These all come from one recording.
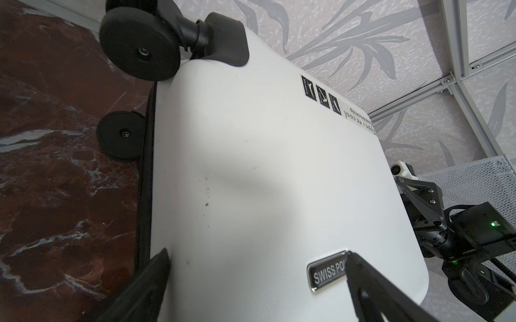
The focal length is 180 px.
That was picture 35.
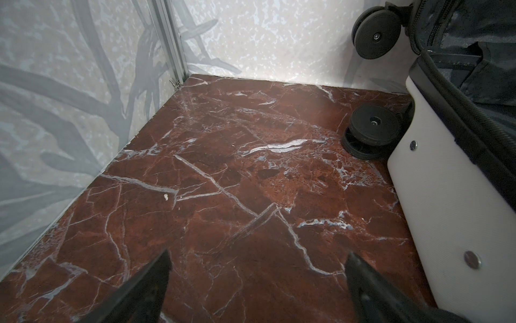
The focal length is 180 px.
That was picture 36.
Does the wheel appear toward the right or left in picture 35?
left
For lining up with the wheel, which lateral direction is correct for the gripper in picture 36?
right
